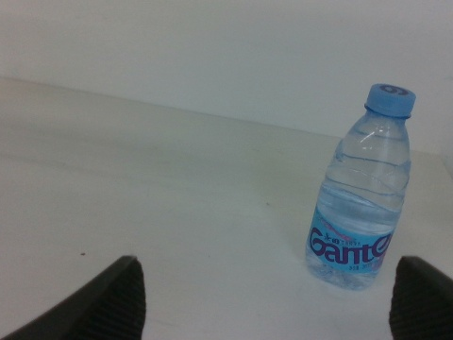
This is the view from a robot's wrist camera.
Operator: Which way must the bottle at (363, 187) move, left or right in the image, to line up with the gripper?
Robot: left
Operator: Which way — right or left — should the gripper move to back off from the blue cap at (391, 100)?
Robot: left
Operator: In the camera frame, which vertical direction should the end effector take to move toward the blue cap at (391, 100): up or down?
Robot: up
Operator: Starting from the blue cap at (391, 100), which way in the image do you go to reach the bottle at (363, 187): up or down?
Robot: down
